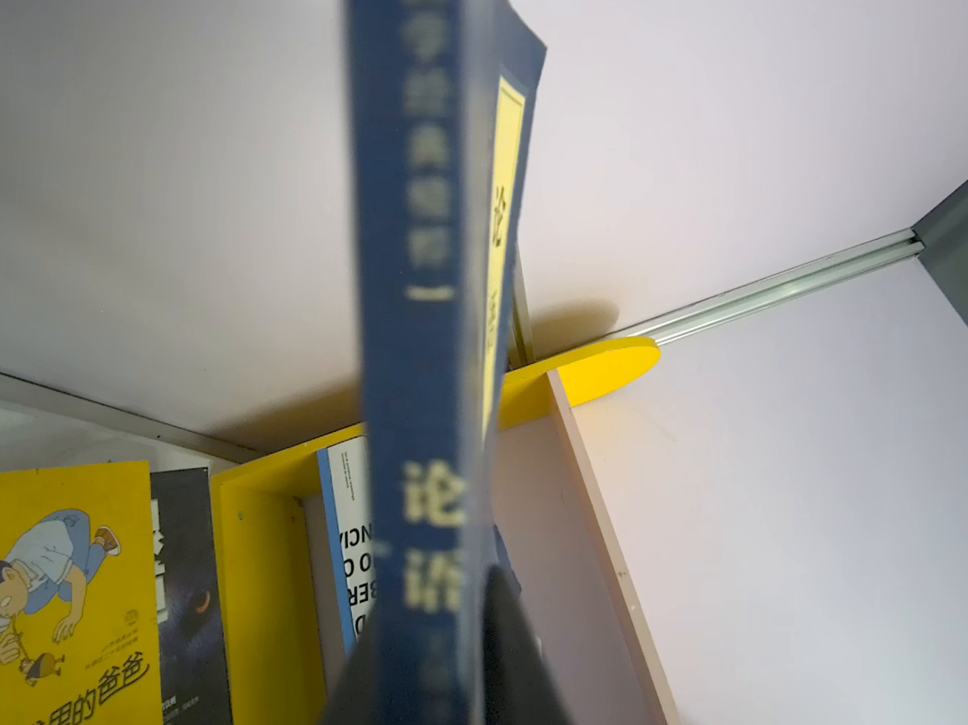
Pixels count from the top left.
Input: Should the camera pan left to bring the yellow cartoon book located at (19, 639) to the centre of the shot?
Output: Yes.
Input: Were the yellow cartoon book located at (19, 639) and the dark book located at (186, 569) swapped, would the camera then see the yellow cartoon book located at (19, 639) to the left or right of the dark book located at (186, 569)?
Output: Right.
